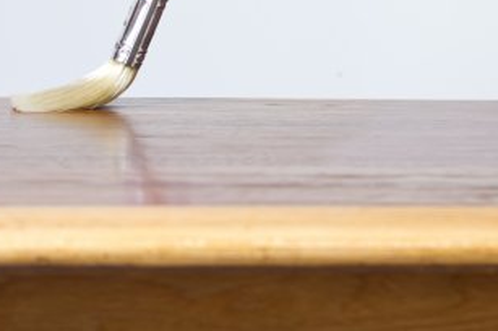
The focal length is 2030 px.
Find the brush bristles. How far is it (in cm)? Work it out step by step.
Position in the image: (80, 91)
Opposite edges: (13, 107), (137, 73)
Size in the image = √((137 − 13)² + (107 − 73)²) = 129 px
True size ≈ 8.0 cm
Distance = focal length × true size / size in the image = 2030 × 8.0 / 129 = 125.9 cm
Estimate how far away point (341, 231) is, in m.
0.890
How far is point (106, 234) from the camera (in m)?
0.884
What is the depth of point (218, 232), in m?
0.887
